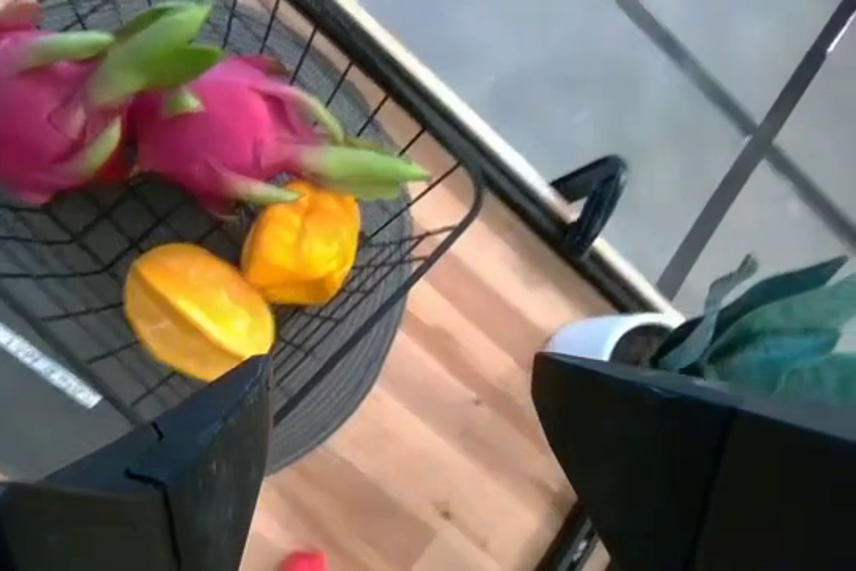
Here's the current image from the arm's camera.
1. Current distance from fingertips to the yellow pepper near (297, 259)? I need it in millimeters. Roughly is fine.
228
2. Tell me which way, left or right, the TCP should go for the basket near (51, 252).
left
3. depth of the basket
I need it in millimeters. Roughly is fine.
349
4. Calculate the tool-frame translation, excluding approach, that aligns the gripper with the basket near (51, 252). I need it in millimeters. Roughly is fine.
left: 221; down: 45
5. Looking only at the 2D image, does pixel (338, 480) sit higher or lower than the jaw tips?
lower
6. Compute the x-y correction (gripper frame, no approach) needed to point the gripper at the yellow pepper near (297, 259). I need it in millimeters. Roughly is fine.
left: 50; down: 44
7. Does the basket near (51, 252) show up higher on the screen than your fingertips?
yes
